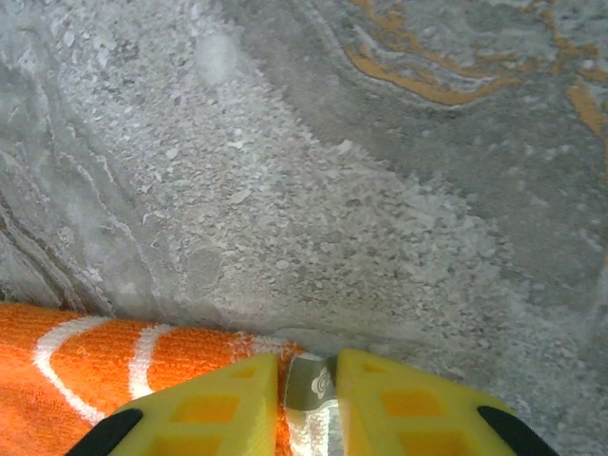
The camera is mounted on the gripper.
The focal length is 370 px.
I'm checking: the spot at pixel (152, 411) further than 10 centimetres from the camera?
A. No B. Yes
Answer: A
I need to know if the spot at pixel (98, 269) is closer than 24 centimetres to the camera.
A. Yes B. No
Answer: A
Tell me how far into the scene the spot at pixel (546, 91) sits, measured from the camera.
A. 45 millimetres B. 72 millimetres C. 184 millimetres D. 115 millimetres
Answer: B
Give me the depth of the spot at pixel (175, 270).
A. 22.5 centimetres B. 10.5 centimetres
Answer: B
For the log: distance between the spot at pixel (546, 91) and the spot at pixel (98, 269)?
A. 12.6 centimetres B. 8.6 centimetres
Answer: A
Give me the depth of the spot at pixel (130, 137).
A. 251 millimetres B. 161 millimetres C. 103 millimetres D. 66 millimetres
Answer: C
